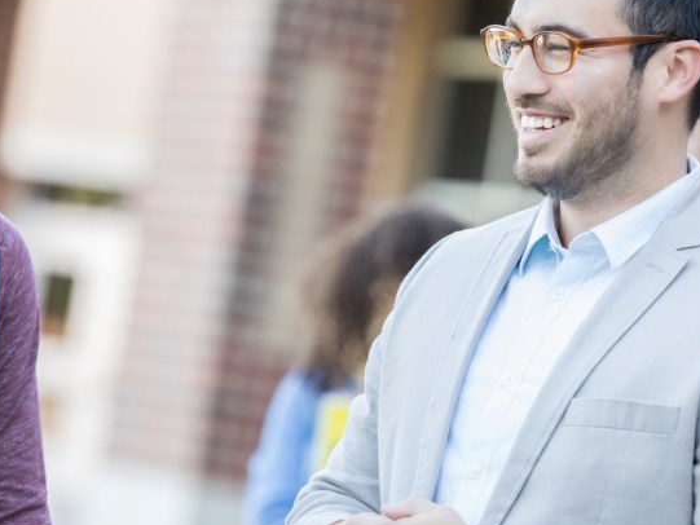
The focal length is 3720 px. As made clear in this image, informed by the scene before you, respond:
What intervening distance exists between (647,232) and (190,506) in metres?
12.3

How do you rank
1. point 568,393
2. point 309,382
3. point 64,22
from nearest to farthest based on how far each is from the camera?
1. point 568,393
2. point 309,382
3. point 64,22

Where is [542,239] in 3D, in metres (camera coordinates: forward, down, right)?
(6.27, -0.04, 0.33)

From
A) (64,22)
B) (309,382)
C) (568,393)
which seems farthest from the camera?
(64,22)

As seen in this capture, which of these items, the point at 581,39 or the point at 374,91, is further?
the point at 374,91

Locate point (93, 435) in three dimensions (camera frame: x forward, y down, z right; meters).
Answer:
(31.54, 1.47, -2.17)

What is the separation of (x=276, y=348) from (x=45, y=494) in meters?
12.2

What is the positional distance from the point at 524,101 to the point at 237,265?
39.9 ft

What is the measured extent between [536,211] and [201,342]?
1179 cm

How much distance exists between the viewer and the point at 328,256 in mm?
10007

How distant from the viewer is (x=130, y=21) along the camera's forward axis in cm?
3577

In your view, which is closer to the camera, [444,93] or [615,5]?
[615,5]

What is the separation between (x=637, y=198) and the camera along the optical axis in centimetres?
610

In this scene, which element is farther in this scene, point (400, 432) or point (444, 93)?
point (444, 93)

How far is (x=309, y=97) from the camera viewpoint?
60.8ft

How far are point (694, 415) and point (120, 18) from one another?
30.6m

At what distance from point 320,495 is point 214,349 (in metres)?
11.7

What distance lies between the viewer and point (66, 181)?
3309 cm

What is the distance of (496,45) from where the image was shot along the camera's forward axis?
6.30 metres

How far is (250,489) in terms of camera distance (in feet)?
32.0

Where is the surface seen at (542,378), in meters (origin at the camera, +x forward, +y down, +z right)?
(5.85, 0.18, 0.30)

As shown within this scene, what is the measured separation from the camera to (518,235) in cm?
637

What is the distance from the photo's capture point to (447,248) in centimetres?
660
